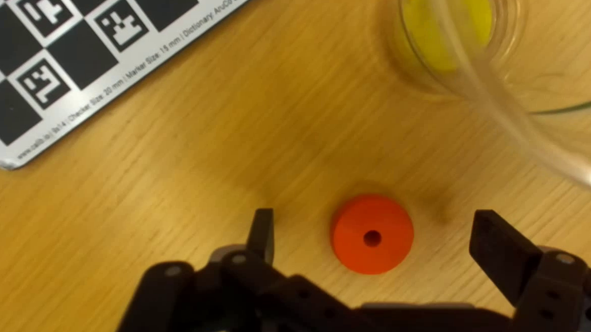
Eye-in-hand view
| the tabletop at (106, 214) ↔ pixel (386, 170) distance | 129 mm. |
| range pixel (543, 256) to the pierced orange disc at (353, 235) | 71 mm. |
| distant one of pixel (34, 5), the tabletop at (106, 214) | The tabletop at (106, 214). |
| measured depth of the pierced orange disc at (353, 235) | 162 mm. |
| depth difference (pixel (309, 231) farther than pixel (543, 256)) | 58 mm. |
